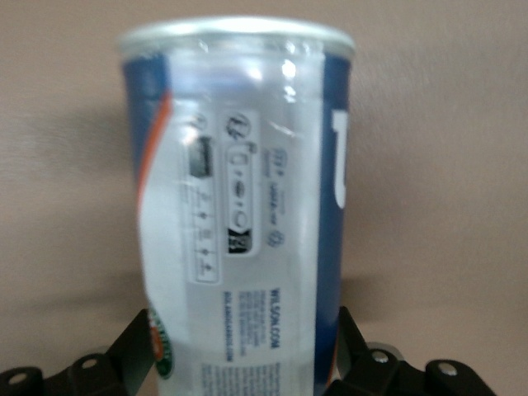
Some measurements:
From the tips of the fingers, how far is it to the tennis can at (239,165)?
The tennis can at (239,165) is 4.1 in away.

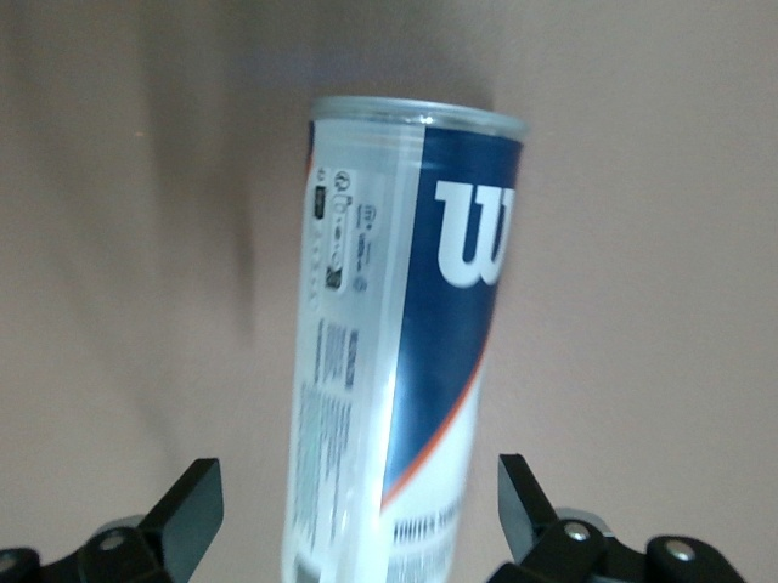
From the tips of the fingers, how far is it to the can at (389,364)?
The can at (389,364) is 1.6 in away.

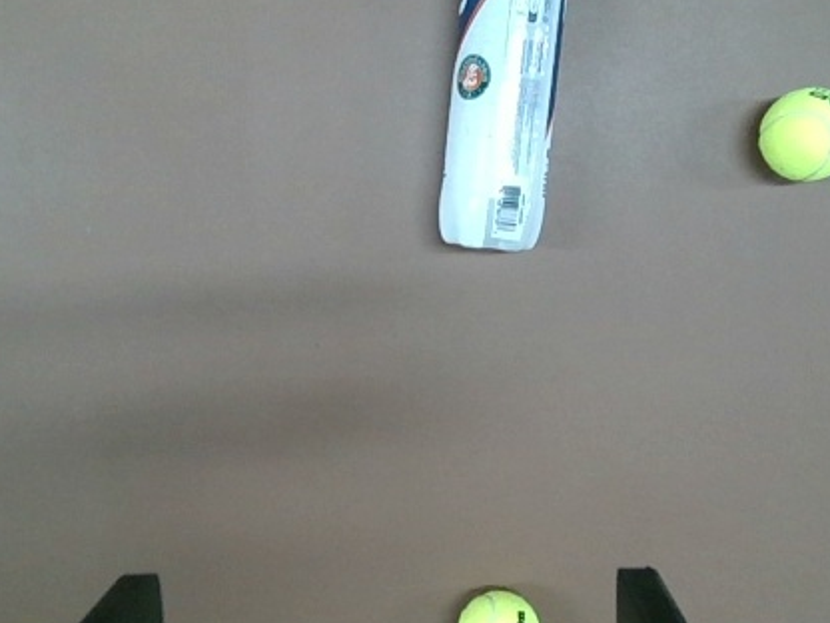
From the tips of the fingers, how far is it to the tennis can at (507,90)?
The tennis can at (507,90) is 16.2 in away.

